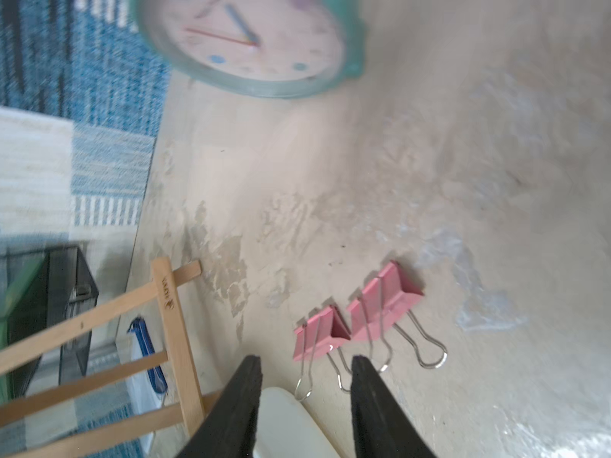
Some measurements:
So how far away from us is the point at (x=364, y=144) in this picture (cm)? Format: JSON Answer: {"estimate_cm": 18.2}
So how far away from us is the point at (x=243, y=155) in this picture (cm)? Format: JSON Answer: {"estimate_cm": 27.7}
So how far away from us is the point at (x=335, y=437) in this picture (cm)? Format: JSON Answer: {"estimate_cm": 21.6}
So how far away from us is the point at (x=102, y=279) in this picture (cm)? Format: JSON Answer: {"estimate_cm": 59.9}
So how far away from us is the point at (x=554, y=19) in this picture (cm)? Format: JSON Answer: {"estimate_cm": 11.6}
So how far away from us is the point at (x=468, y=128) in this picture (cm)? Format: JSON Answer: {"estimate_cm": 14.0}
